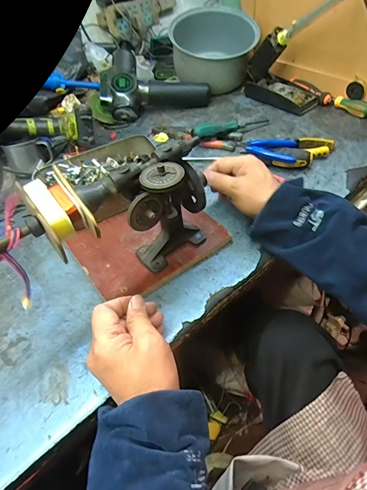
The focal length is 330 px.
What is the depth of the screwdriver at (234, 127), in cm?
67.5
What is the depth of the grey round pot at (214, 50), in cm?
84.0
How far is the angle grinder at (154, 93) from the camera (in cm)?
79.0
